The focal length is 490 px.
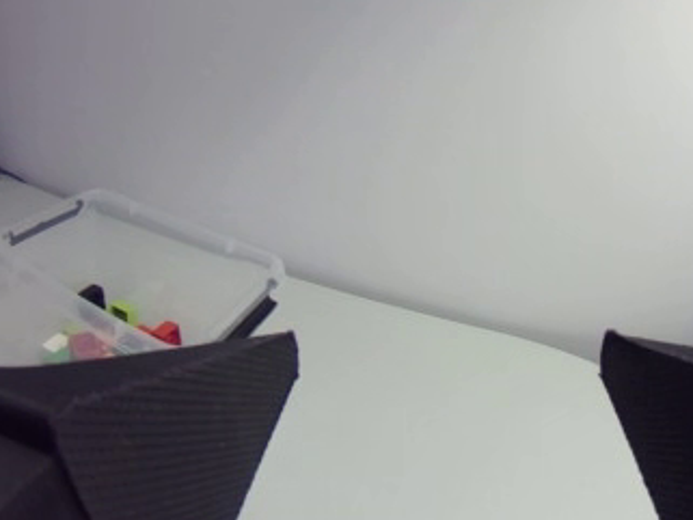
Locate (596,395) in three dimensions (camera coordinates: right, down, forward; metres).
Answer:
(0.362, 0.212, 0.645)

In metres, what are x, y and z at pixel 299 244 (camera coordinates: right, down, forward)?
(-0.079, -0.024, 0.812)

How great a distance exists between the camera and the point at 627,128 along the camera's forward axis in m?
0.608

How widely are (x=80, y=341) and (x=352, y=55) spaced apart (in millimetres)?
517

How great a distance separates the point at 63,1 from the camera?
738mm

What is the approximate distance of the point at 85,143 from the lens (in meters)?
0.844

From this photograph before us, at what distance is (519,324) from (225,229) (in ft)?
1.718

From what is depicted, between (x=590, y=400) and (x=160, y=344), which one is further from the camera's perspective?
(x=590, y=400)

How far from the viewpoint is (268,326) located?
68.8 cm

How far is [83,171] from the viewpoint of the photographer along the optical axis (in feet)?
2.860

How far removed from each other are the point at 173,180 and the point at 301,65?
0.308m

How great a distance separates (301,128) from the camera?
73.0cm

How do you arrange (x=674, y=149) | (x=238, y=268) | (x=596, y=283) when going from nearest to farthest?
(x=238, y=268)
(x=674, y=149)
(x=596, y=283)

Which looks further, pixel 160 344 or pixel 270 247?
pixel 270 247

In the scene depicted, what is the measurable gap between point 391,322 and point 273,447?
0.318m

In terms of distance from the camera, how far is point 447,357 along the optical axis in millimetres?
698

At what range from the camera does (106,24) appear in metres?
0.736

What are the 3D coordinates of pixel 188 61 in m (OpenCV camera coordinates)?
(-0.270, -0.311, 0.728)

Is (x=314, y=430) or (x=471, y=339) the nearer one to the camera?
(x=314, y=430)

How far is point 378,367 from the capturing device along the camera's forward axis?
650 millimetres

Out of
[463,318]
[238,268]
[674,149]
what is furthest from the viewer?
[463,318]

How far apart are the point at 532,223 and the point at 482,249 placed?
0.087m

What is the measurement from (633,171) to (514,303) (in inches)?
11.26
